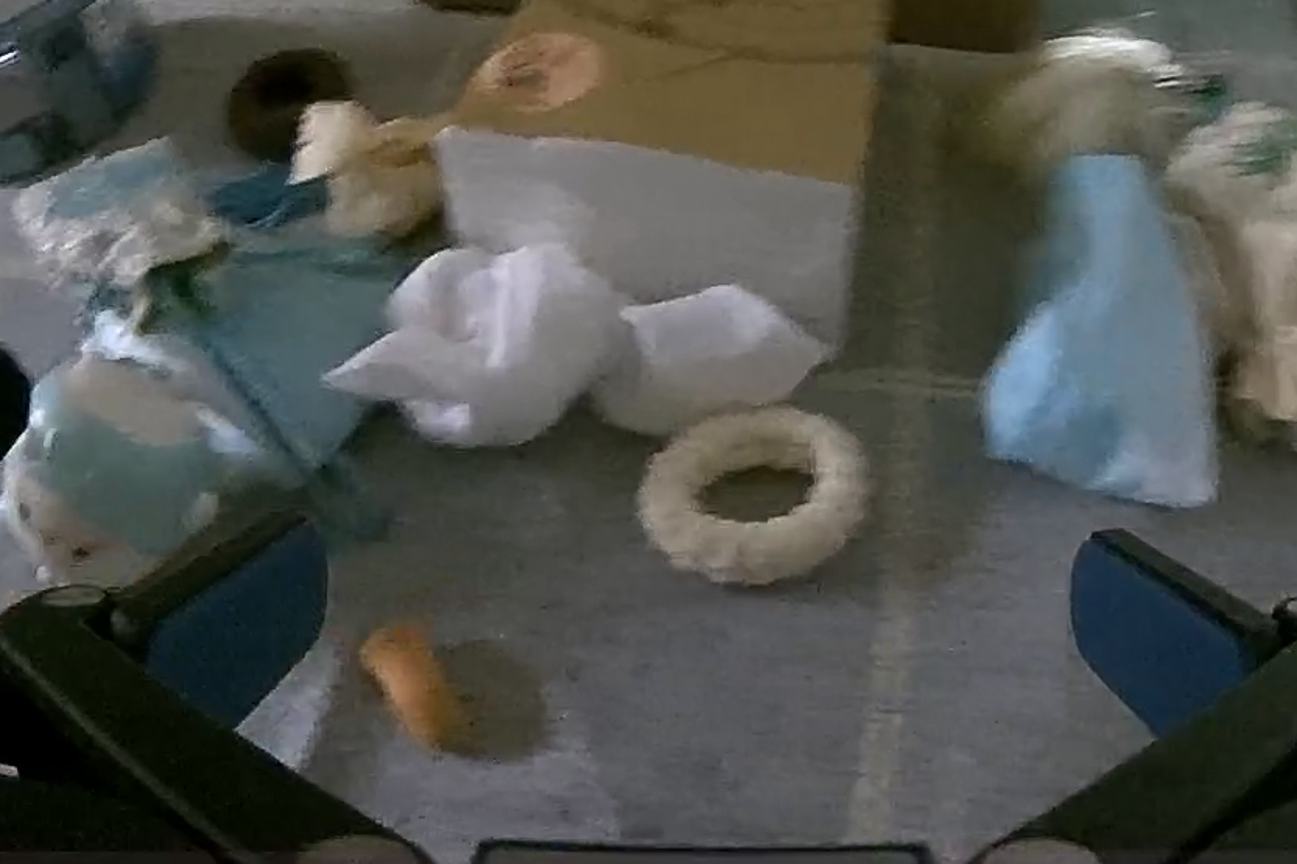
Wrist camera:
With the cream scrunchie as the reference, the light blue pouch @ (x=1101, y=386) lies to the right in the picture.
In image terms, the vertical direction the cream scrunchie must move to reach the light blue pouch is up.
